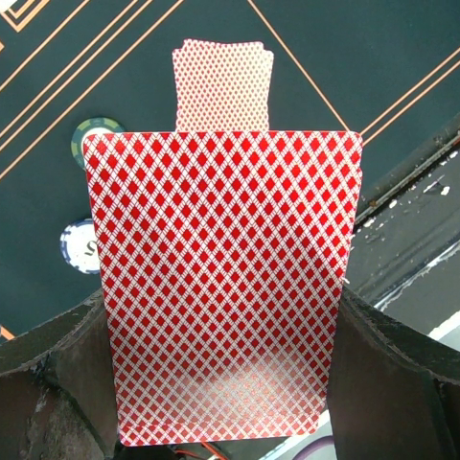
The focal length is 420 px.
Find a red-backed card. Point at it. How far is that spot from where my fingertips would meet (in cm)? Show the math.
Where the fingertips would meet: at (226, 282), depth ≈ 14.9 cm
Red-backed card: at (224, 206), depth ≈ 9.9 cm
Ahead = object depth - fingertip depth = 9.9 - 14.9 = -5.0 cm
Right of the fingertips ≈ 0.0 cm
Down from the fingertips ≈ -2.4 cm
Distance = sqrt(ahead^2 + right^2 + down^2) = sqrt((-5.0)^2 + 0.0^2 + (-2.4)^2) = 5.5 cm
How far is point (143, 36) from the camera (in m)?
0.28
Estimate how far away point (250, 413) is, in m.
0.13
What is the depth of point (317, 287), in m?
0.11
